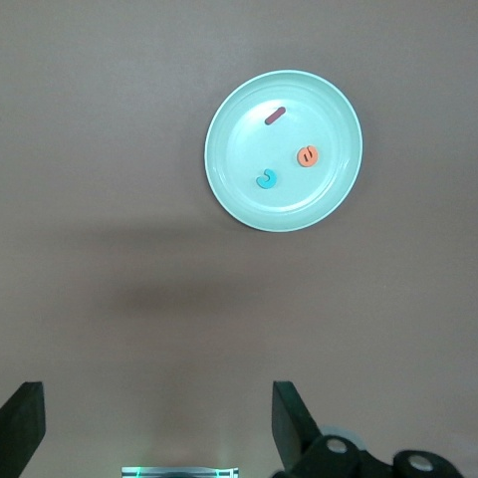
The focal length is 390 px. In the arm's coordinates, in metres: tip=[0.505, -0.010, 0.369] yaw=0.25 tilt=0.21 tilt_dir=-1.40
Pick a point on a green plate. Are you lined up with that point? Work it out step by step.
Green plate: pixel (331, 110)
Where the gripper would land: (180, 209)
Error right in the image: about 0.190 m
Error up in the image: about 0.125 m
Image right, in the arm's axes = (cos(yaw), sin(yaw)) = (cos(0.25), sin(0.25)) = (0.969, 0.247)
Image up, in the arm's axes = (-sin(yaw), cos(yaw)) = (-0.247, 0.969)
Move = error right * image right + error up * image up = 0.190 * (0.969, 0.247) + 0.125 * (-0.247, 0.969) = (0.153, 0.168) m
Target = tip + move = (0.505, -0.010) + (0.153, 0.168) = (0.658, 0.158) m
Length of the move = sqrt(0.153^2 + 0.168^2) = 0.227 m
Lined up (within 0.02 m)? 0.227 >= 0.02, so no
